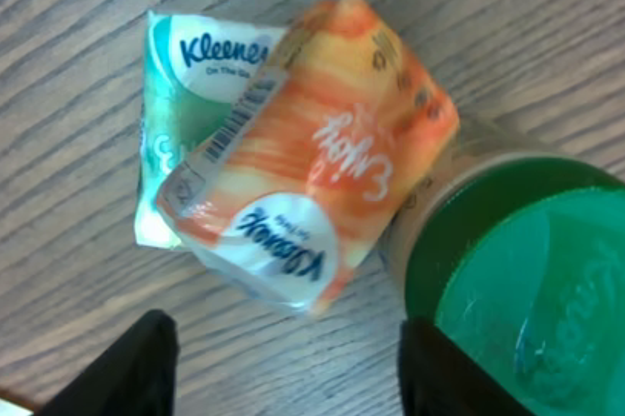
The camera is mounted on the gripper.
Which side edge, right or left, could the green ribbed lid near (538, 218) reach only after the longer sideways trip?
left
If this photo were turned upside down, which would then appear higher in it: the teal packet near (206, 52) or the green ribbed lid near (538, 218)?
the green ribbed lid
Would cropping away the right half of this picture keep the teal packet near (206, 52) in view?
yes
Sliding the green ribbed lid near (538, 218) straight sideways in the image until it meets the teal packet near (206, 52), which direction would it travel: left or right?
left
